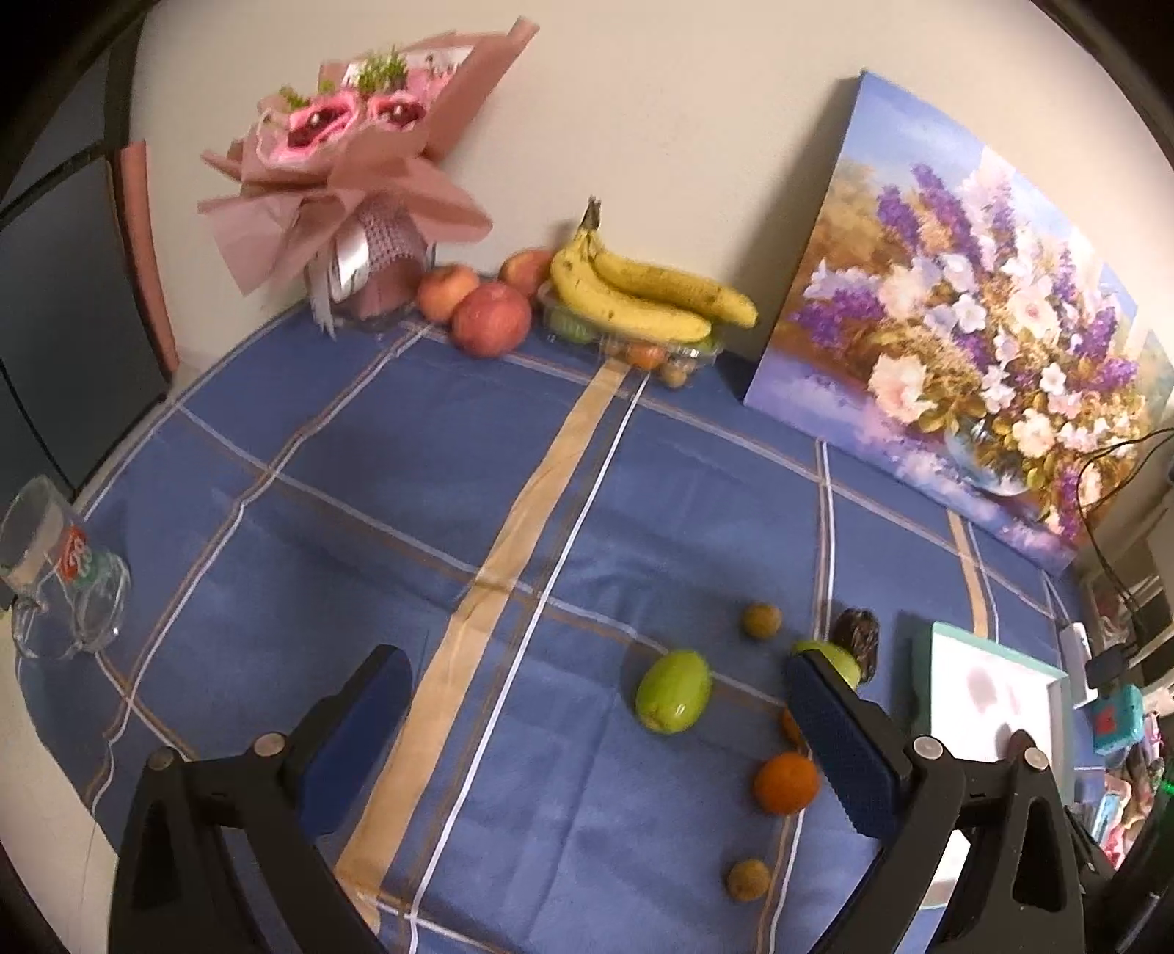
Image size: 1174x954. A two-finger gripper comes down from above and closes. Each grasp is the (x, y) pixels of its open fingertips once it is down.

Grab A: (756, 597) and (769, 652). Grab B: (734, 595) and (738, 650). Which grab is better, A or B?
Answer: A

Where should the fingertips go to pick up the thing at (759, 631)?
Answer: [[737, 598], [779, 650]]

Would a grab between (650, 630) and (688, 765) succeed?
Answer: Yes

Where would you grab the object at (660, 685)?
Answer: [[625, 668], [710, 721]]

